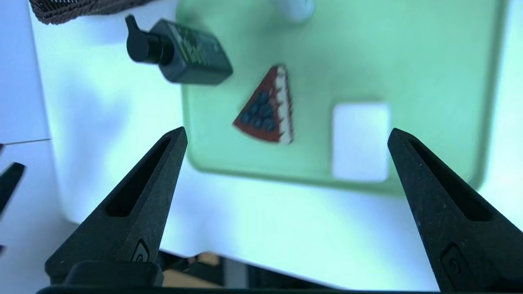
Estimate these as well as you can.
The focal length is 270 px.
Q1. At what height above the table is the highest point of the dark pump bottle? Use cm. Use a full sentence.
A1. Measured up from the table, the highest point of the dark pump bottle is at 13.8 centimetres.

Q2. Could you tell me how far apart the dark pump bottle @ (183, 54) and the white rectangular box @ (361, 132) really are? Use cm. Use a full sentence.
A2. The real-world distance between the dark pump bottle @ (183, 54) and the white rectangular box @ (361, 132) is approximately 20.8 centimetres.

